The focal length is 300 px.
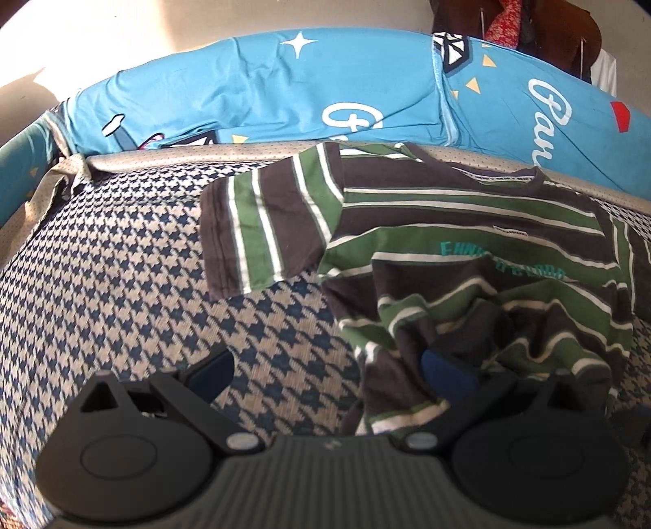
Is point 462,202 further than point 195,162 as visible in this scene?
No

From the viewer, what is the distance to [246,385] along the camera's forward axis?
190 millimetres

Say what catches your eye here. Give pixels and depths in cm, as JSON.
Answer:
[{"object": "turquoise printed pillow", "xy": [265, 94], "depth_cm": 34.9}, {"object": "blue-and-beige houndstooth bed cover", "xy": [122, 285], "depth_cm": 24.9}]

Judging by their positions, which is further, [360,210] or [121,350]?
[360,210]

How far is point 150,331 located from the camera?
216mm

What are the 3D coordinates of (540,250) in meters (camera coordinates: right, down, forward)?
(0.207, -0.029, 0.247)

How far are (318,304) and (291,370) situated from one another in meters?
0.057

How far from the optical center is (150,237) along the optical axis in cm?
28.6

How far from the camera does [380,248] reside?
0.246m

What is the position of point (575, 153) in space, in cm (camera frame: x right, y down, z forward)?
(37.5, -19.5, 32.2)

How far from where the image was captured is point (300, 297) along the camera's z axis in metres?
0.237

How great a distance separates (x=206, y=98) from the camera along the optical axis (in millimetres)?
353

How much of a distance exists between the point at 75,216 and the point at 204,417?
0.436 meters

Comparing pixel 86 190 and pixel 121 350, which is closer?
pixel 121 350

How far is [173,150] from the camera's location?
0.372m

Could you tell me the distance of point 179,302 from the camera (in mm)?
234

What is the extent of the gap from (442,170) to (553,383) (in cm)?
30.0

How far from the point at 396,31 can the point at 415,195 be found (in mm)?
248
